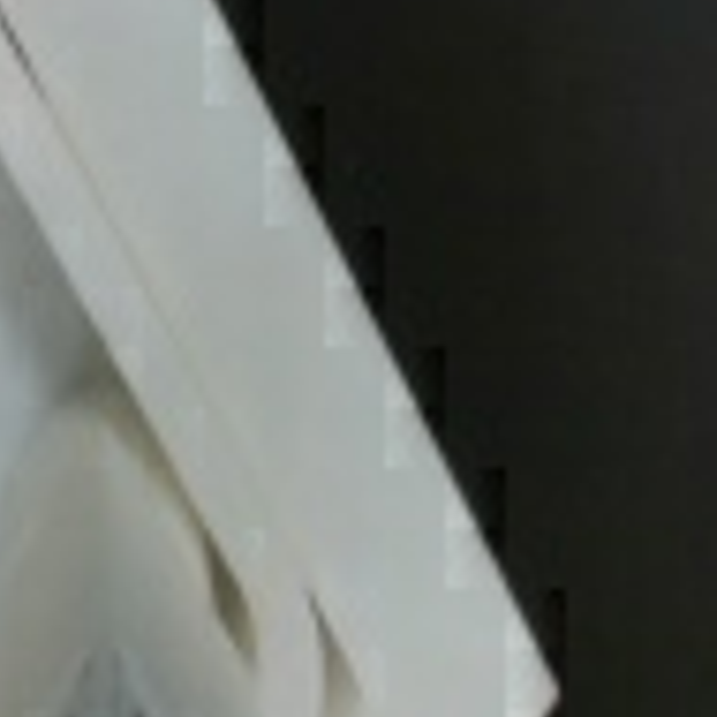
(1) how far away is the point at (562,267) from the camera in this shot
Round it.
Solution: Looks like 19 cm.
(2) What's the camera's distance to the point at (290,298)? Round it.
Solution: 16 cm, roughly.
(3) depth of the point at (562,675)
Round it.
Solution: It's 20 cm away.
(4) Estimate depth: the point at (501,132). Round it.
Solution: Approximately 19 cm.
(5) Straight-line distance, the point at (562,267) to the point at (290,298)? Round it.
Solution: About 5 cm apart.
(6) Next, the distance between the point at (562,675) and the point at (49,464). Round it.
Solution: Roughly 9 cm.
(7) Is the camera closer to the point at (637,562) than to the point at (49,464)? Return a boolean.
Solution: false
